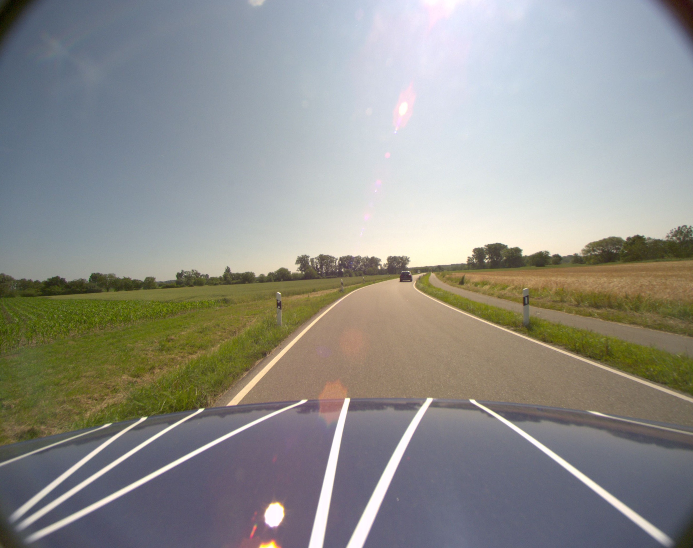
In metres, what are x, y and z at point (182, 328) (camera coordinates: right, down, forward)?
(-7.89, 2.45, 11.62)

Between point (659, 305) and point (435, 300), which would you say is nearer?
point (659, 305)

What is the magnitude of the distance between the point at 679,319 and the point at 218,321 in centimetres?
1711

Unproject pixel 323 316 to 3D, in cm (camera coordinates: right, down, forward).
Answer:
(-94, 156, 951)

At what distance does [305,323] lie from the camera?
316 inches

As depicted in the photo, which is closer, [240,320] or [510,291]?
[240,320]

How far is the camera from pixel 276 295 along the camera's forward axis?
2558cm

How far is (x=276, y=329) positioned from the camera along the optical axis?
23.6ft

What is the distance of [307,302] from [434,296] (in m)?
8.52

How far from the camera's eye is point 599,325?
26.1 feet

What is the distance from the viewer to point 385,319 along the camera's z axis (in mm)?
8827

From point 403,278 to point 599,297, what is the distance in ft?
89.9

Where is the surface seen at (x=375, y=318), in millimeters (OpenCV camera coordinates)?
(1004, 1528, 8934)

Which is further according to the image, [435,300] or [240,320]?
[435,300]

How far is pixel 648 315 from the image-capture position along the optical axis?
776 centimetres

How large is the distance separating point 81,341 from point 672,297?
22149 mm

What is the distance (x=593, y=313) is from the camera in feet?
29.6

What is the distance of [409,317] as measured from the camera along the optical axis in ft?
29.6

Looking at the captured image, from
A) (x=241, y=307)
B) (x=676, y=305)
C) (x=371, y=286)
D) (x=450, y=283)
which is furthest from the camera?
(x=450, y=283)

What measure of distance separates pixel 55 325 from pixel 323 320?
15.3 metres

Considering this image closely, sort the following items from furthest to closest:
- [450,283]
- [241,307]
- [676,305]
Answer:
1. [450,283]
2. [241,307]
3. [676,305]

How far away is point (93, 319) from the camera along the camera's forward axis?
568 inches

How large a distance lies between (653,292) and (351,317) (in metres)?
12.6
